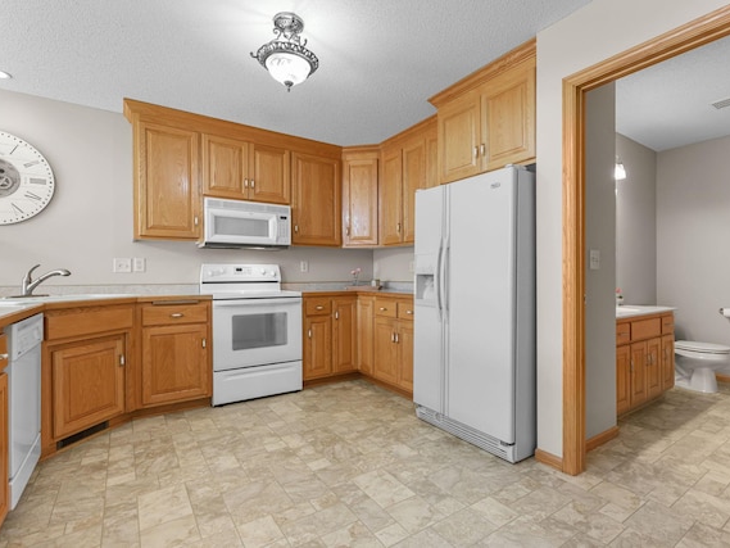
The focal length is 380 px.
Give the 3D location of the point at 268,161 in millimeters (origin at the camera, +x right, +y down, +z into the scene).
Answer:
(-903, -1066, 3643)

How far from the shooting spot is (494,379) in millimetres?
2210

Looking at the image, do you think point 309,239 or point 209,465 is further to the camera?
point 309,239

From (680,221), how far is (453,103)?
316 centimetres

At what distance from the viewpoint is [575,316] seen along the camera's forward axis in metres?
1.99

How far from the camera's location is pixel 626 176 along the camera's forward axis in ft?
12.7

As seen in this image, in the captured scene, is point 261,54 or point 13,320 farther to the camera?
point 261,54

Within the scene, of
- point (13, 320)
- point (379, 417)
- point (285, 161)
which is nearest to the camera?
point (13, 320)

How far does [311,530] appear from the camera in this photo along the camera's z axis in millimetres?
1615

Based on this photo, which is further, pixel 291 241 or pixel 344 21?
pixel 291 241

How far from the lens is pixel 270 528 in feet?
5.37

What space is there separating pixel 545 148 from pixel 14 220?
143 inches

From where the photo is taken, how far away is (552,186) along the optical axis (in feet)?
6.86

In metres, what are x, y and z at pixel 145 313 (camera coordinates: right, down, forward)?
(-1.62, 0.29, 2.89)

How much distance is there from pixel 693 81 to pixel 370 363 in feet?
11.1

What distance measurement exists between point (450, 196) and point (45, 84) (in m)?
2.93

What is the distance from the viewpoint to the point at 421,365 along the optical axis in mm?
2771

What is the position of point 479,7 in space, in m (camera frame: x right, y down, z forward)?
(0.58, -1.35, 1.92)

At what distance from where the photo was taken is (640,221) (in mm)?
4078

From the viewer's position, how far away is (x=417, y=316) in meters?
2.80

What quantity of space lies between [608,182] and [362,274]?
2.71m

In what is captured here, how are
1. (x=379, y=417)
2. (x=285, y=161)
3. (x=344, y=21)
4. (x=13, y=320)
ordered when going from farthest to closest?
(x=285, y=161), (x=379, y=417), (x=344, y=21), (x=13, y=320)

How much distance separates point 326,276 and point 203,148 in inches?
69.2
